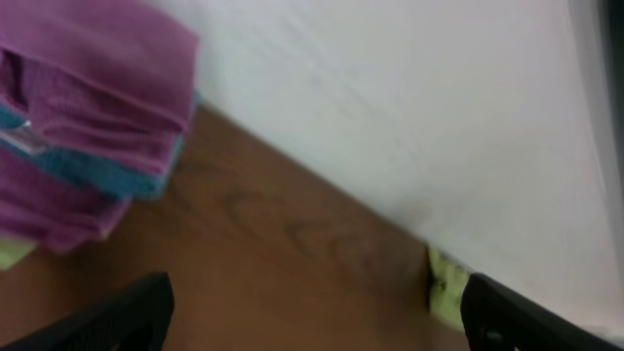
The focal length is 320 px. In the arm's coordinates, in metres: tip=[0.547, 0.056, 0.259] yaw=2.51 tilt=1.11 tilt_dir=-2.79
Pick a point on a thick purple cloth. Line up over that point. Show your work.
Thick purple cloth: at (59, 214)
Spot straight below the gripper: (69, 294)
Gap right in the image ≈ -0.031 m
Gap up in the image ≈ 0.053 m
Image right, in the arm's axes = (cos(yaw), sin(yaw)) = (cos(2.51), sin(2.51)) = (-0.807, 0.590)
Image up, in the arm's axes = (-sin(yaw), cos(yaw)) = (-0.590, -0.807)
Move = gap right * image right + gap up * image up = -0.031 * (-0.807, 0.590) + 0.053 * (-0.590, -0.807) = (-0.006, -0.061) m
New position = tip + move = (0.547, 0.056) + (-0.006, -0.061) = (0.541, -0.005) m
Distance to move = sqrt((-0.006)^2 + (-0.061)^2) = 0.061 m
Lined up before the move (within 0.02 m)? 0.061 >= 0.02, so no
